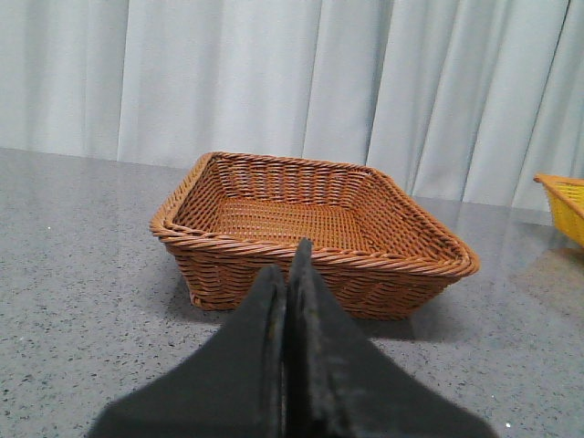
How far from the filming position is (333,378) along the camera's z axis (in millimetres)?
67

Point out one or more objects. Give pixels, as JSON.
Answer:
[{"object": "brown wicker basket", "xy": [318, 247]}]

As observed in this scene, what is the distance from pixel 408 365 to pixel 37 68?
0.73m

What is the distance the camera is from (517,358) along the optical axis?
33.2 centimetres

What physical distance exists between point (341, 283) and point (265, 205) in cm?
28.9

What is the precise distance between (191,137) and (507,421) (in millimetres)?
639

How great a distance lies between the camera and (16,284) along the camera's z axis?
34.2 cm

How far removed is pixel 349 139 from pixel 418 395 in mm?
735

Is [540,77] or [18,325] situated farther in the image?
[540,77]

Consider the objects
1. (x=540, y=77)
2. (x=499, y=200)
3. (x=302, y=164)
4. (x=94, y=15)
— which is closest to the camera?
(x=302, y=164)

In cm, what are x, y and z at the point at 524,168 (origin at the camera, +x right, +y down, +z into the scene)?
(42.0, -5.5, 81.8)

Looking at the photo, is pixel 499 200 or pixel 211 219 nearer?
pixel 211 219

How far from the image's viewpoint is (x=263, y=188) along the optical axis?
0.61 meters

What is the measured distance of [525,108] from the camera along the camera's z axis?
2.573 feet

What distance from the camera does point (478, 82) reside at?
30.75 inches

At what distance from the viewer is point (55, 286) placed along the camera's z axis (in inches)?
13.56

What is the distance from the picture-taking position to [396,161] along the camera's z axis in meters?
0.80

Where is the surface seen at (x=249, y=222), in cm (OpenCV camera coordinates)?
(-5.0, 2.7, 52.0)
